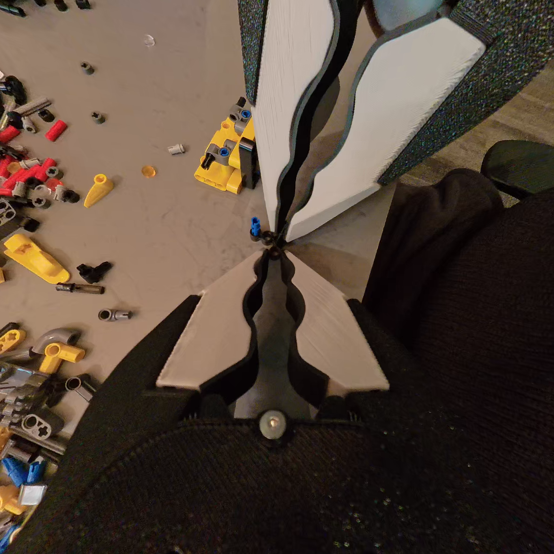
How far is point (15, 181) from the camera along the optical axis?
0.147m

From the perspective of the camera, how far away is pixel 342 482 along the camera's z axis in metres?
0.044

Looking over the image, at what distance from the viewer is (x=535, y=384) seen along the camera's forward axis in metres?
0.130

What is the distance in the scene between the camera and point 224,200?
0.528ft

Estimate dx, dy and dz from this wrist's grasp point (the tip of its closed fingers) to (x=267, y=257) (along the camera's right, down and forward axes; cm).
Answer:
(-0.6, 0.3, -2.1)

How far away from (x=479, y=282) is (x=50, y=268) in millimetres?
297

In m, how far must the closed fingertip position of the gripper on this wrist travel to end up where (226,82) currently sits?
0.148

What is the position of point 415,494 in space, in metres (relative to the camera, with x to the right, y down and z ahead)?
(0.025, 0.040, 0.042)

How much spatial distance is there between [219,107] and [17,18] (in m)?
0.171

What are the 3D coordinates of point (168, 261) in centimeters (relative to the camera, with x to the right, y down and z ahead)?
(-6.9, -1.0, 14.8)

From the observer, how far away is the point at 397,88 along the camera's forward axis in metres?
0.071

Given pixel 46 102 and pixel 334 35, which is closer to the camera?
pixel 334 35

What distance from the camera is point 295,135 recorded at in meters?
0.095

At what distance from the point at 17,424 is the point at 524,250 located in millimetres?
336

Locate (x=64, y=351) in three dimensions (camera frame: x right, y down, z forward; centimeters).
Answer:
(-11.3, 4.0, 12.4)

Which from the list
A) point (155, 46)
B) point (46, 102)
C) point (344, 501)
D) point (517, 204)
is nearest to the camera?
point (344, 501)

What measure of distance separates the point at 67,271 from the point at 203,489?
0.156m

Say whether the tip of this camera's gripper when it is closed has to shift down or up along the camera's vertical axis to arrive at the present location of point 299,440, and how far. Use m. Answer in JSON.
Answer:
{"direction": "down", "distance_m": 0.049}

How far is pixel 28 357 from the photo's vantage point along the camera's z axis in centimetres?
12.3

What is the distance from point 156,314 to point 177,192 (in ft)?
0.272

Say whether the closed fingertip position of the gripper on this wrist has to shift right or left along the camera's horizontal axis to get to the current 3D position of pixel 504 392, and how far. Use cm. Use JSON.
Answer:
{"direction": "right", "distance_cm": 13.6}

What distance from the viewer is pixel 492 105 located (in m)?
0.063

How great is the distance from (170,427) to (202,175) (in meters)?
0.149

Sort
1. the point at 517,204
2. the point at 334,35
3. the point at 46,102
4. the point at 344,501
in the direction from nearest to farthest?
the point at 344,501
the point at 334,35
the point at 46,102
the point at 517,204

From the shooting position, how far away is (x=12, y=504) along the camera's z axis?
0.109m

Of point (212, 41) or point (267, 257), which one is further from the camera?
point (212, 41)

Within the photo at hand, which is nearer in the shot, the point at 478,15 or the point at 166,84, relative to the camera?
the point at 478,15
